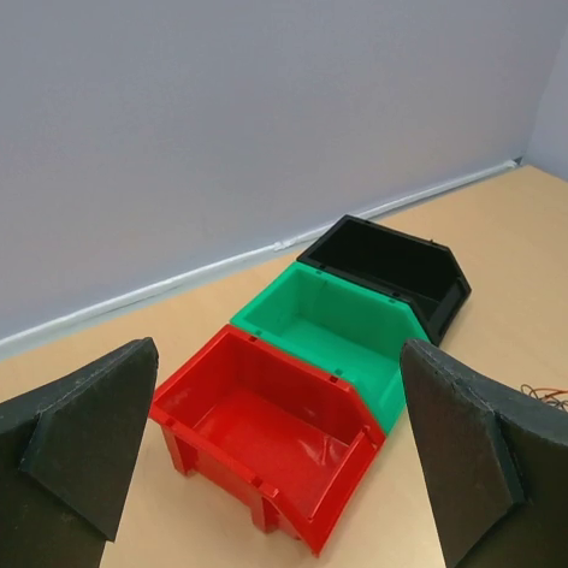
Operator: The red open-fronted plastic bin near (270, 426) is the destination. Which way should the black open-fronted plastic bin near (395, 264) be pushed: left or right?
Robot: left
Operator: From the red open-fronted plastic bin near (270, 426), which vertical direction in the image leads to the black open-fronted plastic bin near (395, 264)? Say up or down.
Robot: up
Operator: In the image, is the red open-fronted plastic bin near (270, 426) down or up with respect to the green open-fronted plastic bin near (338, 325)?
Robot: down
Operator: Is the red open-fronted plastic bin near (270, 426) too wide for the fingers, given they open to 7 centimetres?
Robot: Yes
